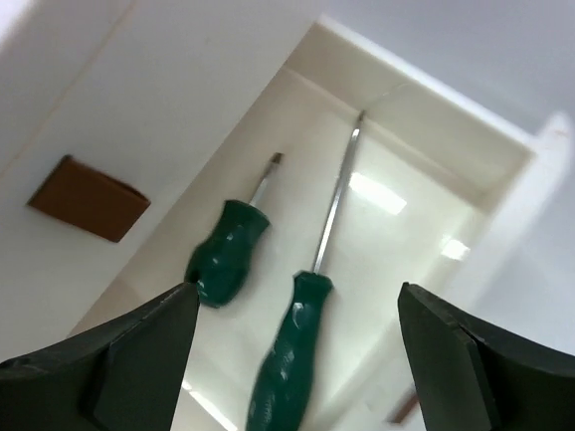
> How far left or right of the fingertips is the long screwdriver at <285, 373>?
0.6 centimetres left
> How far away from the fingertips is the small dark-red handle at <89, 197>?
Around 8.2 centimetres
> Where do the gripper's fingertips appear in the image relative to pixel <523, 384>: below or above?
Above
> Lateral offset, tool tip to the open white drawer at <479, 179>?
9.9 centimetres right
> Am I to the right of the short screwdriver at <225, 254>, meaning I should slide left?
Yes
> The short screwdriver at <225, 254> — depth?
Around 22.1 centimetres
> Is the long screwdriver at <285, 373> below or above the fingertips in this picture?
Below
